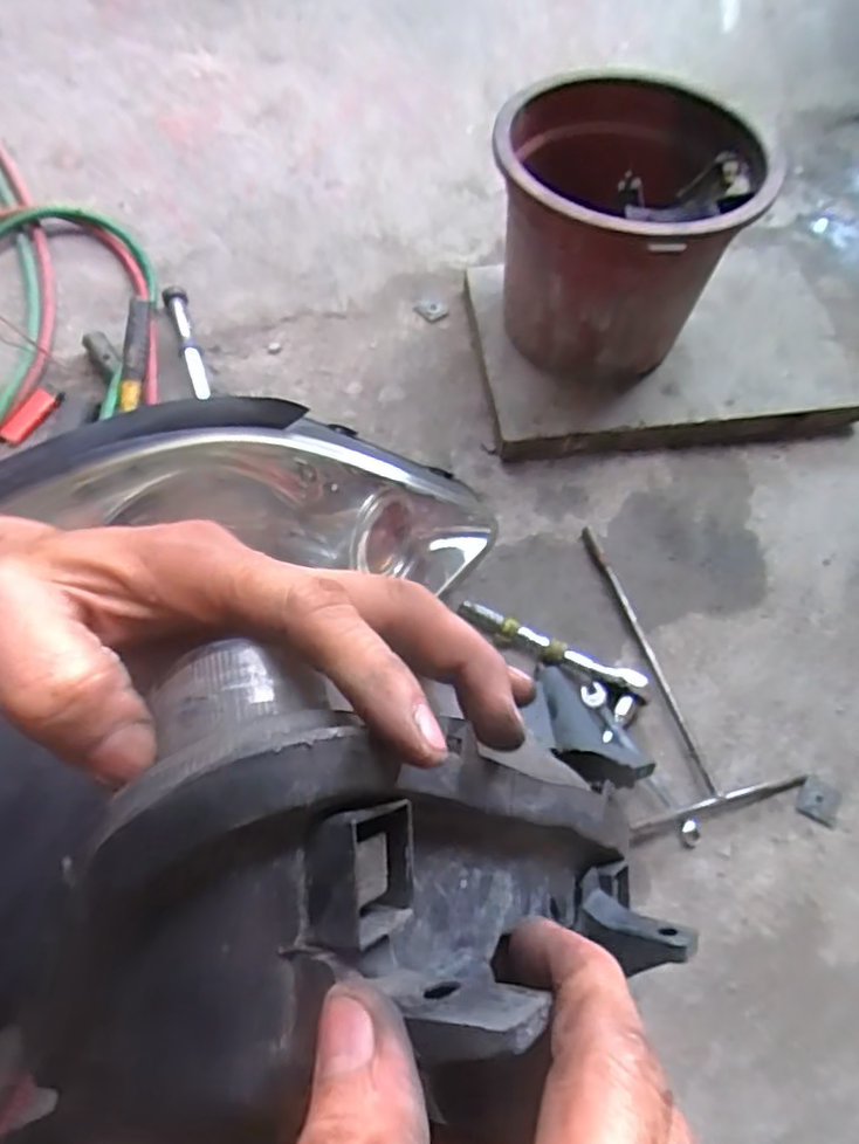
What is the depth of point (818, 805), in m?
0.64
